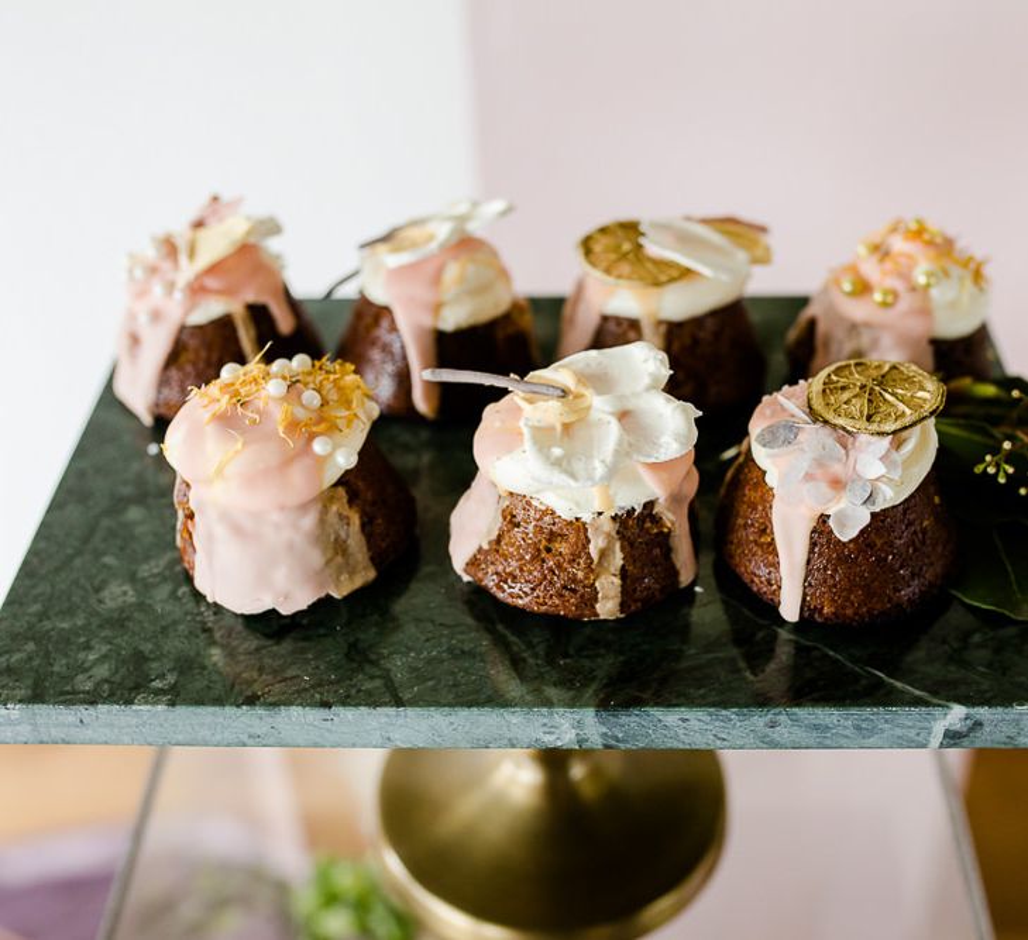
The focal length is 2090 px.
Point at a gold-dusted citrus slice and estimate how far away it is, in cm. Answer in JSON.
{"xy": [874, 396], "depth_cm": 53.2}
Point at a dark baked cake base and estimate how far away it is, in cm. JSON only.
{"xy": [361, 495], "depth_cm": 56.3}
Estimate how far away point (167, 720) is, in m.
0.532
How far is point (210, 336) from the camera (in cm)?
61.8
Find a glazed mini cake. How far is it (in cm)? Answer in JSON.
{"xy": [583, 489], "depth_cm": 53.3}
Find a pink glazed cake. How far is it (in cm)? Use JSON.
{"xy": [285, 486], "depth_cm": 54.1}
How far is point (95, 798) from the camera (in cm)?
73.2
